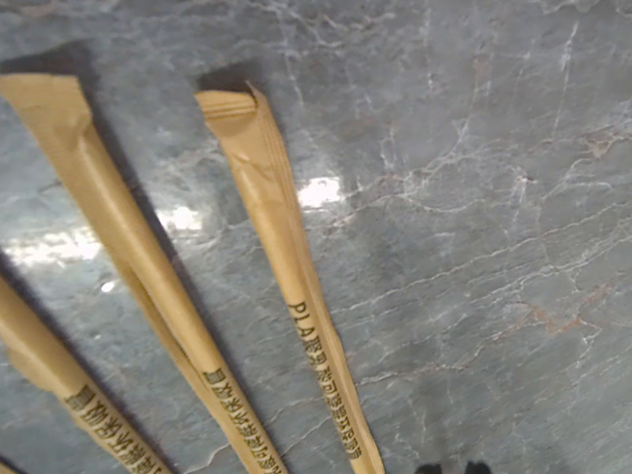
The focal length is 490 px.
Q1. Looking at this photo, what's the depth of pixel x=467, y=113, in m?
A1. The camera is 0.123 m from pixel x=467, y=113.

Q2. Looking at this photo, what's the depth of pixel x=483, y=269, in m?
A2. The camera is 0.159 m from pixel x=483, y=269.

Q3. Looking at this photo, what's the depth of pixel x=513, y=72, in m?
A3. The camera is 0.118 m from pixel x=513, y=72.

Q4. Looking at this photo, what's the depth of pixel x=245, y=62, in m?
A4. The camera is 0.111 m from pixel x=245, y=62.

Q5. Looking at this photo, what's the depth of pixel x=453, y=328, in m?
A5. The camera is 0.175 m from pixel x=453, y=328.

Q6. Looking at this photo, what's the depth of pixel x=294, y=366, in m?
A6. The camera is 0.172 m from pixel x=294, y=366.

